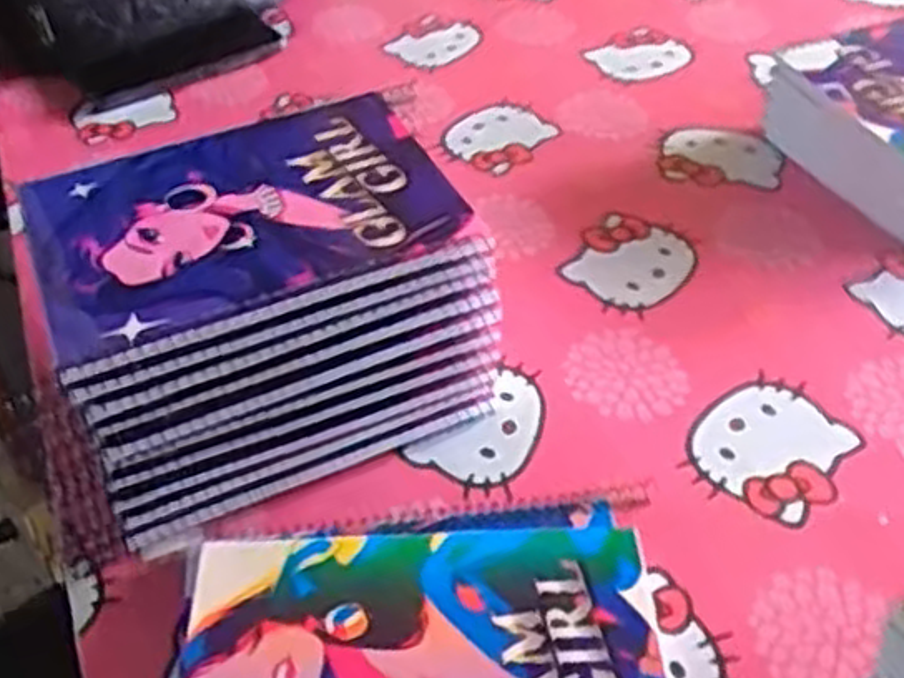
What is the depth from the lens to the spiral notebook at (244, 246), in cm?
52.6
